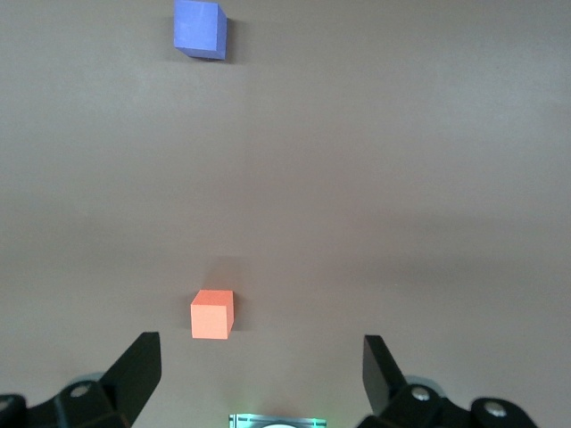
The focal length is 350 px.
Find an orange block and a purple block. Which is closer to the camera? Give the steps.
Orange block: pixel (211, 313), depth ≈ 57.1 cm
Purple block: pixel (197, 28), depth ≈ 47.1 cm
Compare the depths: 47.1 < 57.1
Closer: purple block
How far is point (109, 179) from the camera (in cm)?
58.4
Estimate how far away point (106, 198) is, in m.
0.592
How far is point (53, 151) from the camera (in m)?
0.575
